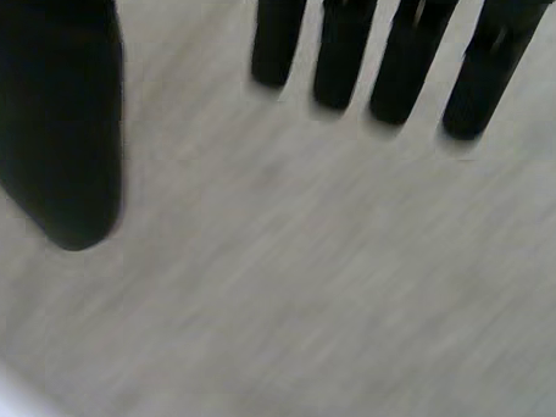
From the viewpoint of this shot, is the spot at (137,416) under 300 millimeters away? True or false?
False
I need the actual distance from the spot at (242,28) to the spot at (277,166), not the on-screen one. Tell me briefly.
Straight line: 188 millimeters.
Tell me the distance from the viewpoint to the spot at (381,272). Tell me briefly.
Depth: 559 millimeters.
